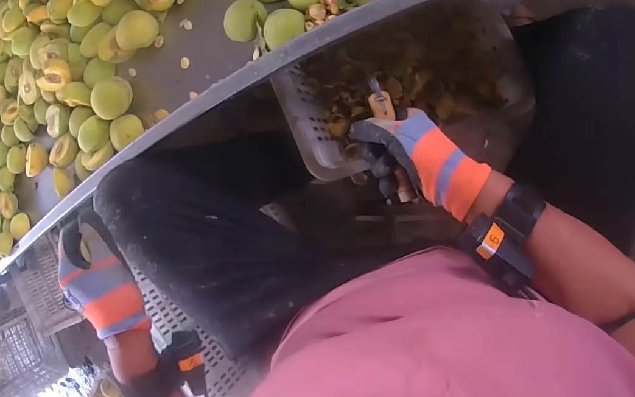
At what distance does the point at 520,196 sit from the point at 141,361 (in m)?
0.379

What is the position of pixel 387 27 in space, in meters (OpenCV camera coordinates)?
(0.120, -0.291, 0.579)

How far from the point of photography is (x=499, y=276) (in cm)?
27.9

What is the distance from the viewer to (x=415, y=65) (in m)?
0.598

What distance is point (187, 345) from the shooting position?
35.3 cm

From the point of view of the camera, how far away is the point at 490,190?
308mm

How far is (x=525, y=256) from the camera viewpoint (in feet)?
0.918

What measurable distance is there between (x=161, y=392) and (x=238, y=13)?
430 millimetres

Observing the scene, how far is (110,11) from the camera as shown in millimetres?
442

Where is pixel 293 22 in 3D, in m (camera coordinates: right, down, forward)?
(-0.022, -0.193, 0.376)

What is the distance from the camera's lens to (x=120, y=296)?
0.306m

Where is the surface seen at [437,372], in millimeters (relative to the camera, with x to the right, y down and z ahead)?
(69, 94, 185)

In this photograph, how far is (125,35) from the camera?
16.85 inches

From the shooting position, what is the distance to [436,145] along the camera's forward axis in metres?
0.328
